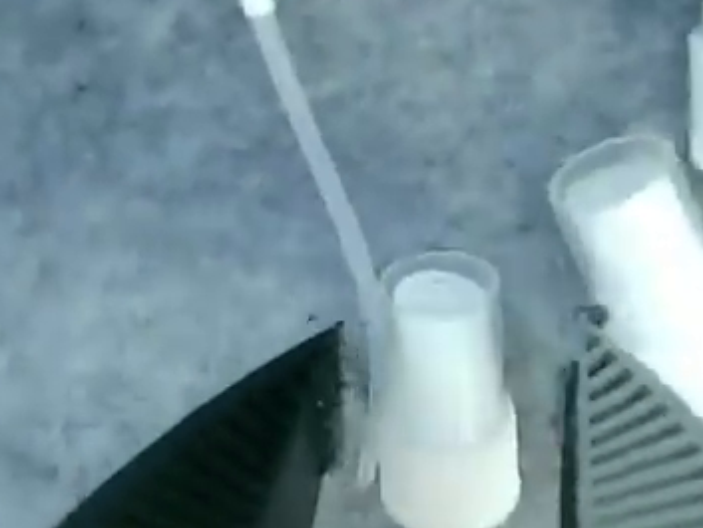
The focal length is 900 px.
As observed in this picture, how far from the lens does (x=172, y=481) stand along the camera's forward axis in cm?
10.3

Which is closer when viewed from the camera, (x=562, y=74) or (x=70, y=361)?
(x=562, y=74)

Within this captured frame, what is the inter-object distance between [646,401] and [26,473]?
11.6cm

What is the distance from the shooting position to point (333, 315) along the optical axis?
0.147m

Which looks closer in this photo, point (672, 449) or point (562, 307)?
point (672, 449)

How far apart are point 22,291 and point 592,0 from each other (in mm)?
98

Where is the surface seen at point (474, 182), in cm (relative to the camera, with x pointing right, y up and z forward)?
(1.8, 1.2, 13.2)

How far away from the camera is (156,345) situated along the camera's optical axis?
152 mm

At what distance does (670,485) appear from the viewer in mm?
94

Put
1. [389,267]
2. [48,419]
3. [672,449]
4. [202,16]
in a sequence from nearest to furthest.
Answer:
[672,449] → [202,16] → [389,267] → [48,419]

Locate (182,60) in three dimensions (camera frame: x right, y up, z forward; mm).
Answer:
(-23, 28, 123)

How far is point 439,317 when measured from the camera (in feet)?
0.419

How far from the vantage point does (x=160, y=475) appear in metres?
0.104

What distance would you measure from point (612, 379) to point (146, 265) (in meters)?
0.073

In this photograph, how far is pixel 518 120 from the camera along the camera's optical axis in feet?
0.413

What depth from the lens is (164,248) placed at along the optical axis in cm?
14.1

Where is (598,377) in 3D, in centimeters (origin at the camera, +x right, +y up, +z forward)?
(3.1, -1.4, 11.3)

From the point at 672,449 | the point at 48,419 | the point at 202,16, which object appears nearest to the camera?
the point at 672,449

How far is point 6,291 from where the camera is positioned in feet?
0.481

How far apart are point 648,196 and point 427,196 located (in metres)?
0.032

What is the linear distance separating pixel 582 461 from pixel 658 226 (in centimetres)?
3.8

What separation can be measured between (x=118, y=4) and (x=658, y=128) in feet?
0.250
